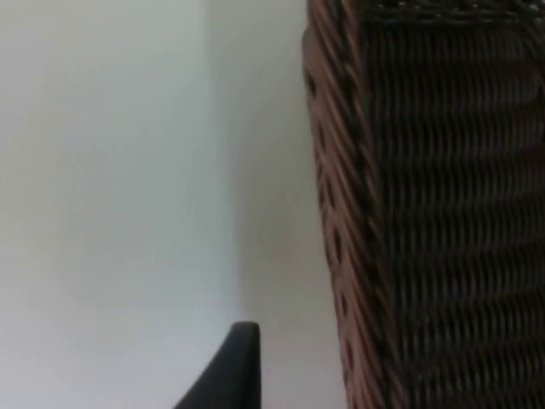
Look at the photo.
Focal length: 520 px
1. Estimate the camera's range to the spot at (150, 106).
23 cm.
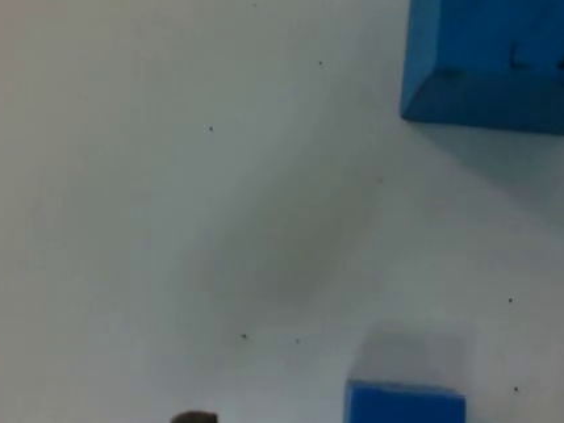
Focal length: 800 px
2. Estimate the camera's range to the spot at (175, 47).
24 cm.
